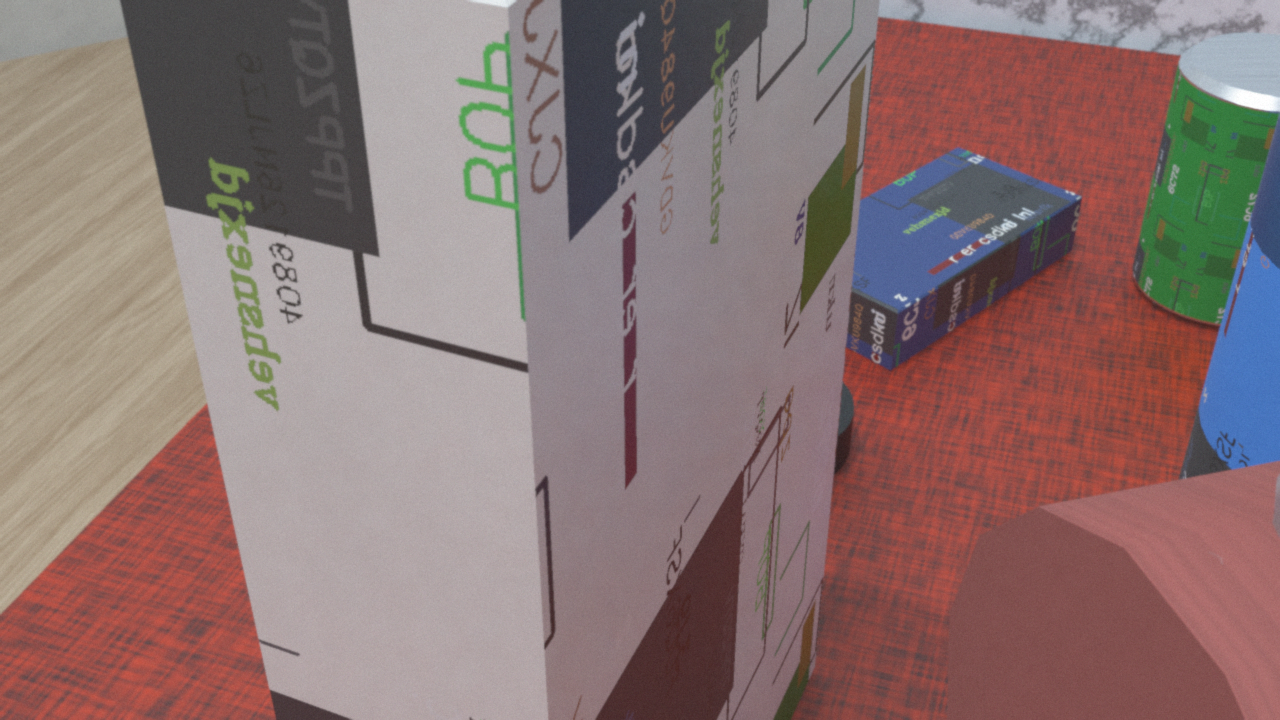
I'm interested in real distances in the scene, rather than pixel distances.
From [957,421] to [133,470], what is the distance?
152.5 centimetres

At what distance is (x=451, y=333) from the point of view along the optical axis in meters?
0.206

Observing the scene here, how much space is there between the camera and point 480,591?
235 millimetres

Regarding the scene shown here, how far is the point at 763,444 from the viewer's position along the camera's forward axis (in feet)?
1.124

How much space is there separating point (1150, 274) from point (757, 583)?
1.159ft

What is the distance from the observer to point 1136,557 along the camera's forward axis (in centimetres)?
18.6

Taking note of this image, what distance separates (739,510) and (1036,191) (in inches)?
15.58

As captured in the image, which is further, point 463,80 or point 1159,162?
point 1159,162

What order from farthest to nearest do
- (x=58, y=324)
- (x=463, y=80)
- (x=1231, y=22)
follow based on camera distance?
(x=58, y=324)
(x=1231, y=22)
(x=463, y=80)

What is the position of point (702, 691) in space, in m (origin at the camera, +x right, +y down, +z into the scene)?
(0.015, 0.078, 0.343)

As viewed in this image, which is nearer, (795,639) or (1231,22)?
(795,639)

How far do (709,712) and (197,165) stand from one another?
0.201 m

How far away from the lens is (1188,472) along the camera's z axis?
1.475 ft

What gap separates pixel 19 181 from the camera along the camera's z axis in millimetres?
2526

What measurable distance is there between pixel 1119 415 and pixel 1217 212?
9.8 centimetres

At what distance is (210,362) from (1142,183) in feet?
2.025

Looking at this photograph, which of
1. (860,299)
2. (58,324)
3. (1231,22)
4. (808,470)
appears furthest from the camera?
(58,324)

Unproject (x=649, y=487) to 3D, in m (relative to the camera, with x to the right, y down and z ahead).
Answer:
(0.002, 0.023, 0.269)

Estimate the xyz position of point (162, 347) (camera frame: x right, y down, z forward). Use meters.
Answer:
(-0.691, -0.018, 2.117)

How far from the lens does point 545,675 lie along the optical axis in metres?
0.240

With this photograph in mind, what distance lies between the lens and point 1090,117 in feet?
2.658

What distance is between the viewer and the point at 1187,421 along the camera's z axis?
1.926 feet
